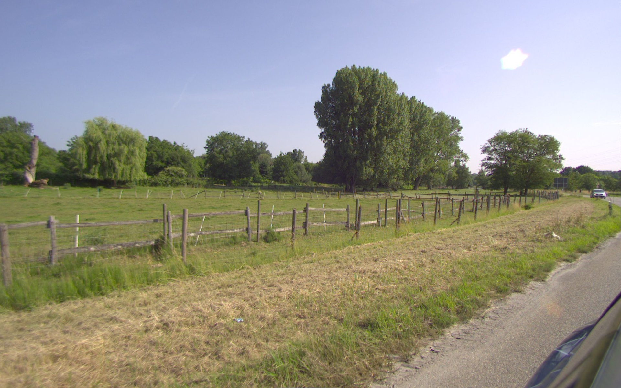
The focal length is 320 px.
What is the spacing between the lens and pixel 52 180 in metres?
58.3

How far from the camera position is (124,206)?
33.6m

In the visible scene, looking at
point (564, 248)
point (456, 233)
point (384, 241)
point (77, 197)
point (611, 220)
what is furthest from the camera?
point (77, 197)

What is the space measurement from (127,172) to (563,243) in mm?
64520

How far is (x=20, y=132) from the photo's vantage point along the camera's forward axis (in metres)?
70.5

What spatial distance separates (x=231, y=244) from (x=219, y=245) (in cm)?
43

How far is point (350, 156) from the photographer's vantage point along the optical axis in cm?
7853

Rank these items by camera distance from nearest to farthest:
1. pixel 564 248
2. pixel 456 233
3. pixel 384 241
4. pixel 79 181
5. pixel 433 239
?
pixel 564 248, pixel 433 239, pixel 384 241, pixel 456 233, pixel 79 181

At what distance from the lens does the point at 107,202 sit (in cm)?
3705

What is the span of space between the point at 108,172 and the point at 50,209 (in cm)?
3174

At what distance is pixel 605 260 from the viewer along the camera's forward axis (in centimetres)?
710

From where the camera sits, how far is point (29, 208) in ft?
97.5

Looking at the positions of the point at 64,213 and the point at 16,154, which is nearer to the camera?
the point at 64,213

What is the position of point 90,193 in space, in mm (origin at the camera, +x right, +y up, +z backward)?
(-33370, -430, -49533)

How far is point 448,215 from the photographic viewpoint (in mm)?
24753

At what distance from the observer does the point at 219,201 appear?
43081mm

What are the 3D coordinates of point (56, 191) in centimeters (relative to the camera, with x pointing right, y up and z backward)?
(-3798, -25, -4888)

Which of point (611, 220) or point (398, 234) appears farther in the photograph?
point (611, 220)

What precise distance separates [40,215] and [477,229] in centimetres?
2991

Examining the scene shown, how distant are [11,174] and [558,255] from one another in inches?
2885

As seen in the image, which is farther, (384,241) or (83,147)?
(83,147)

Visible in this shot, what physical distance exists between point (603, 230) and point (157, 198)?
45.1 meters

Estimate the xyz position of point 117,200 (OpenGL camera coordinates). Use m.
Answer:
(-23.30, -1.28, -39.62)
